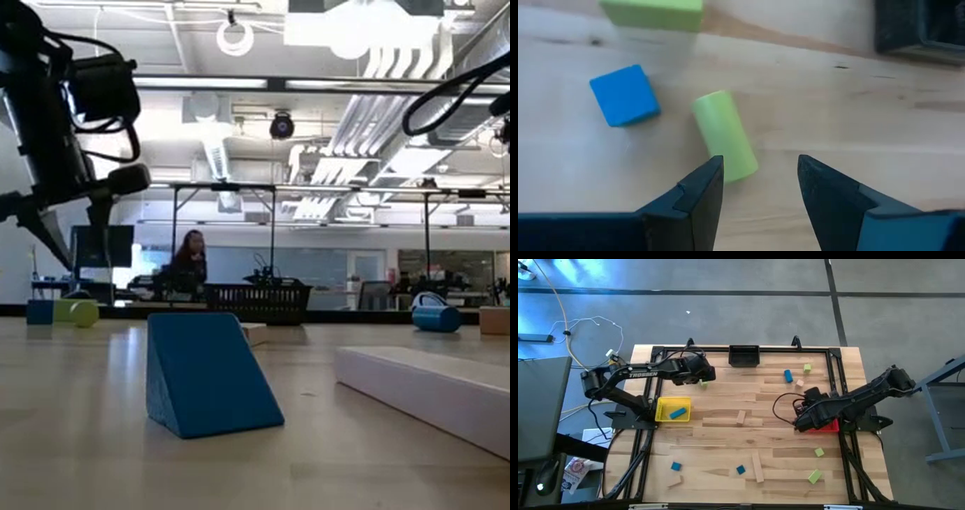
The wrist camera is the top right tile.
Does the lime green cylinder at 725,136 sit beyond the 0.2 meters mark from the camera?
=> No.
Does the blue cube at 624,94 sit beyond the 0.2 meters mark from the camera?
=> No.
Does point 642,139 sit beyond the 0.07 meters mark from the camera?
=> Yes.
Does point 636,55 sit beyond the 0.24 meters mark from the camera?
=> No.
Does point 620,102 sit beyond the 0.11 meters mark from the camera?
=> Yes.
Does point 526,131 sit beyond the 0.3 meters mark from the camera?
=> No.
